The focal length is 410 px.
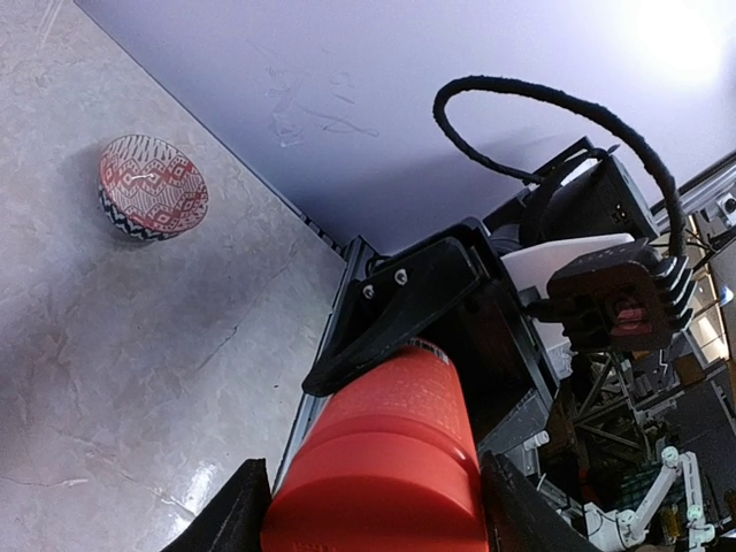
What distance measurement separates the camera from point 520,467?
67.9 cm

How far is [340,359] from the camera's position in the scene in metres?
0.134

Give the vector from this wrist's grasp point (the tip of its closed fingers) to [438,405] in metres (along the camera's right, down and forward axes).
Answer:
(0.017, -0.016, 0.011)

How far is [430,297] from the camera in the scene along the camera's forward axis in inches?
5.87

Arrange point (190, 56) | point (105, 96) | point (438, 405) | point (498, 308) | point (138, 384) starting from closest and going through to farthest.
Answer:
1. point (438, 405)
2. point (498, 308)
3. point (138, 384)
4. point (105, 96)
5. point (190, 56)

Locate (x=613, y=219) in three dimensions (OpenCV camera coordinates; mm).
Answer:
(129, -31, 188)

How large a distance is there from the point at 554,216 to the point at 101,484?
34.5 centimetres

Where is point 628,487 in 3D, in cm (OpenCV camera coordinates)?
(164.2, 133.3, 197.3)

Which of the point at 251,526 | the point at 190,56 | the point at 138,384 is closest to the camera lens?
the point at 251,526

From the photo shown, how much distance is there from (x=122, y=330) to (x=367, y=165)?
0.439 metres

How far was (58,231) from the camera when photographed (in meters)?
0.281

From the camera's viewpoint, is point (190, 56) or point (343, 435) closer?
point (343, 435)

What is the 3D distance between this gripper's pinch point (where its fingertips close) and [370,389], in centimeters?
2.7

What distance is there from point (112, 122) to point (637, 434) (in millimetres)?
3511

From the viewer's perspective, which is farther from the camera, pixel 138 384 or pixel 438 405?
pixel 138 384

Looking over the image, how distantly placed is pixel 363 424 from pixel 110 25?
30.31 inches

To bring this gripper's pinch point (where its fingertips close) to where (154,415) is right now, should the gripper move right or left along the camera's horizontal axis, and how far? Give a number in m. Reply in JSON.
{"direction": "left", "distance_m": 0.171}

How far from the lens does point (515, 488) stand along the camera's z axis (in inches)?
2.89

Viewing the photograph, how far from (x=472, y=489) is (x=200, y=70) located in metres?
0.671

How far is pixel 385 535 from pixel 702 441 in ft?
12.664

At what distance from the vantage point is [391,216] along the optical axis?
2.176ft

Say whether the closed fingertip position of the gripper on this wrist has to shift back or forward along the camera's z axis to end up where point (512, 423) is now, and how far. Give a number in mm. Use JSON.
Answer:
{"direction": "forward", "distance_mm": 59}

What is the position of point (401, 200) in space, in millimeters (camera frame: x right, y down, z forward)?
(52, -122, 644)

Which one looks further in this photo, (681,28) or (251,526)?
(681,28)

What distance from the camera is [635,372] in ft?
10.446

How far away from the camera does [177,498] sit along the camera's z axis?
25.3 centimetres

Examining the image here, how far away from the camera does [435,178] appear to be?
2.014 feet
